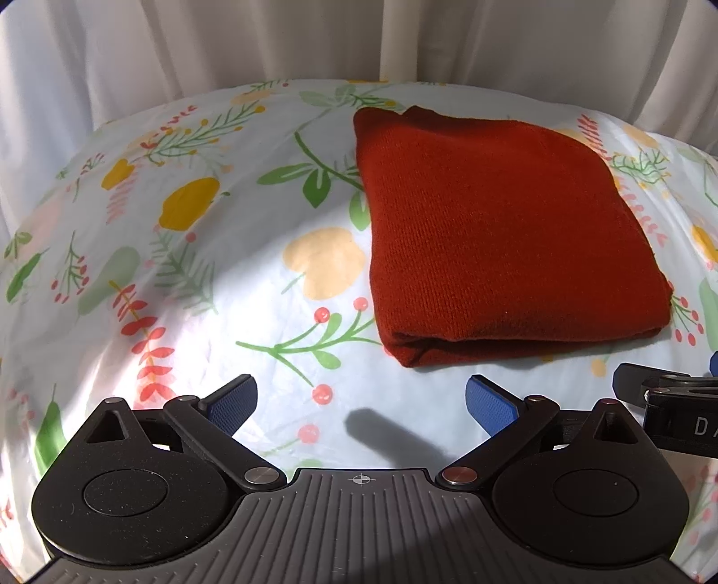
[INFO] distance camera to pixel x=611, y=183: 22.0 cm
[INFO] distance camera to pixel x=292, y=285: 24.2 cm
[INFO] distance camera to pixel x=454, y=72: 43.6 cm
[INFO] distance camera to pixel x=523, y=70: 40.5 cm
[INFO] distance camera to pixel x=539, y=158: 23.7 cm
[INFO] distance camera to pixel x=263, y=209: 28.7 cm
